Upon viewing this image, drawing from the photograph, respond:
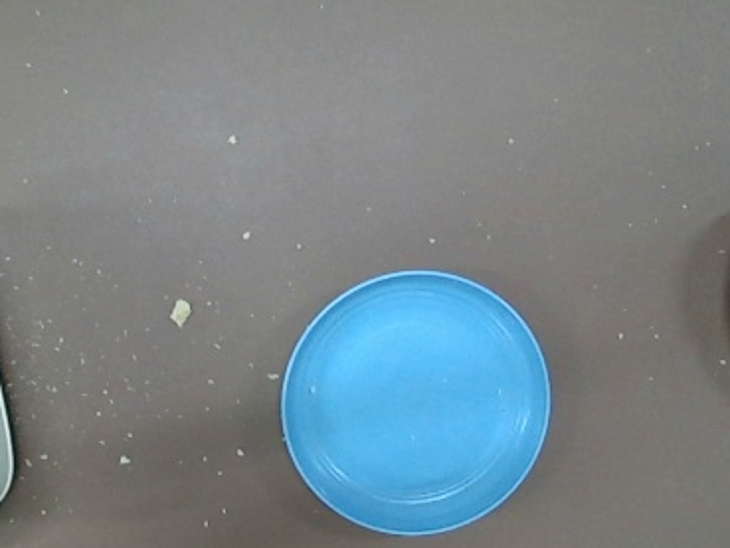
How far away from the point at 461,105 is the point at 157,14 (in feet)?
0.75

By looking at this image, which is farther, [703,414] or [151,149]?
[703,414]

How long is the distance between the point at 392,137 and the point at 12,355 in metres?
0.33

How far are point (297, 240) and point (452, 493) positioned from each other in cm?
22.6

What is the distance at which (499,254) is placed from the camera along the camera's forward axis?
0.59m

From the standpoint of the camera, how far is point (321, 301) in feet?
1.88

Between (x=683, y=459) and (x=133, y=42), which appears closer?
(x=133, y=42)

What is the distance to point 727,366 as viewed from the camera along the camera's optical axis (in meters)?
0.61

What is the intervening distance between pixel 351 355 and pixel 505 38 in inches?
10.04

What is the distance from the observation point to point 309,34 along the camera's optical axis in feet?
1.86

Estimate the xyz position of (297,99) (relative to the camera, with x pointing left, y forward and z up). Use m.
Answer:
(0.050, 0.567, 0.125)

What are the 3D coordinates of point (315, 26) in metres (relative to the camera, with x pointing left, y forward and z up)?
(0.037, 0.566, 0.176)

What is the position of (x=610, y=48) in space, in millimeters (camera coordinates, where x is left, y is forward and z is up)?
(-176, 590, 162)

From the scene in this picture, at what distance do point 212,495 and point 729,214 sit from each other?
0.45 m

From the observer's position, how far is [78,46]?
0.55 meters

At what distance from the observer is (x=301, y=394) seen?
22.25 inches

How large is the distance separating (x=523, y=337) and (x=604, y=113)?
6.87 inches

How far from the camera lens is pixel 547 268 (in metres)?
0.59

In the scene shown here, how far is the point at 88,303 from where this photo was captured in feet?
1.82

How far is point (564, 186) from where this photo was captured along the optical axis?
59.1 cm
